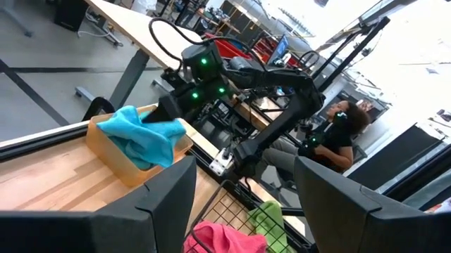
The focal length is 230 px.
wrist-cam vertical offset from the gripper axis to the pink towel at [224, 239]: 33 centimetres down
the pink towel left-right relation to gripper: left
the pink towel forward separation from the fingertips along the tool axis: 27 centimetres
